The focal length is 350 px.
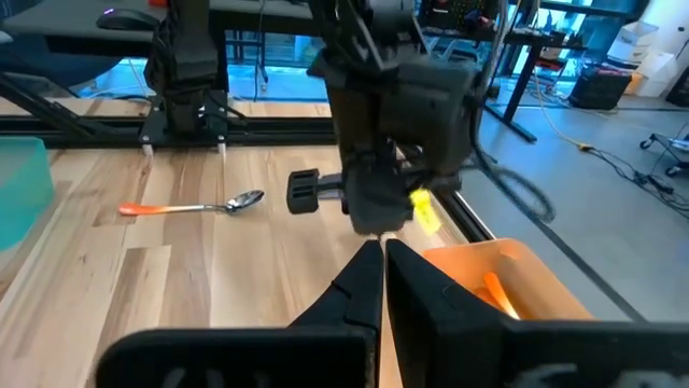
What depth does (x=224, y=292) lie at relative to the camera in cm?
35.0

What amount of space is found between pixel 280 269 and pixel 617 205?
2.665 m

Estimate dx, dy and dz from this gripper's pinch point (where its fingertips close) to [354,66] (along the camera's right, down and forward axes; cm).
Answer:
(-0.8, -11.4, 15.2)

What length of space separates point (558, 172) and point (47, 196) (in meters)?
2.862

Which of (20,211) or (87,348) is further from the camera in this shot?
(20,211)

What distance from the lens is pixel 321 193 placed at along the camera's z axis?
15.07 inches

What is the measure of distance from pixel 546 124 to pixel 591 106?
37.48 inches

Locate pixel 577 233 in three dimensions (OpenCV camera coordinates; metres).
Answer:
(1.307, 0.228, 2.003)

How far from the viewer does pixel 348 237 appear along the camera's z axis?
1.440ft

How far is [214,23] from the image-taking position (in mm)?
836

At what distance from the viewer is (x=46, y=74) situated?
4.758 feet

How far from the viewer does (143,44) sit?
79.4cm

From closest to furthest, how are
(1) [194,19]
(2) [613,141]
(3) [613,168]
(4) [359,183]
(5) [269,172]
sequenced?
1. (4) [359,183]
2. (1) [194,19]
3. (5) [269,172]
4. (3) [613,168]
5. (2) [613,141]

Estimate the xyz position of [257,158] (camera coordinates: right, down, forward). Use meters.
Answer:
(-0.149, -0.056, 0.558)

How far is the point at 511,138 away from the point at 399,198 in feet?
9.819

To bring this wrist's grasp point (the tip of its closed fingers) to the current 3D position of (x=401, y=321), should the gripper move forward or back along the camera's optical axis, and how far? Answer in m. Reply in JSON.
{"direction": "back", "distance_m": 0.028}

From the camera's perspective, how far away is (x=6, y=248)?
1.164ft

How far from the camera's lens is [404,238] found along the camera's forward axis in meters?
0.453

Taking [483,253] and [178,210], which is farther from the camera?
[178,210]

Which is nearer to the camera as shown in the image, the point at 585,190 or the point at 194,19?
the point at 194,19

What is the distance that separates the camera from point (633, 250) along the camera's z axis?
6.333 ft

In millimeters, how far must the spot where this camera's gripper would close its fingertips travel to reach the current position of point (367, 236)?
338

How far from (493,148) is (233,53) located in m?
2.529

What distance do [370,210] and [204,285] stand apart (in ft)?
0.622

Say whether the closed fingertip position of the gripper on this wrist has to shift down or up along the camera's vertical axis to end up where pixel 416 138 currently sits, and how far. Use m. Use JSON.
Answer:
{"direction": "up", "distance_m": 0.060}

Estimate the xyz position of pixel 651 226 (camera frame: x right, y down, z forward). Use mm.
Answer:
(1871, 205, 2153)

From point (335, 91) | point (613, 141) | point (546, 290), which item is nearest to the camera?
point (335, 91)
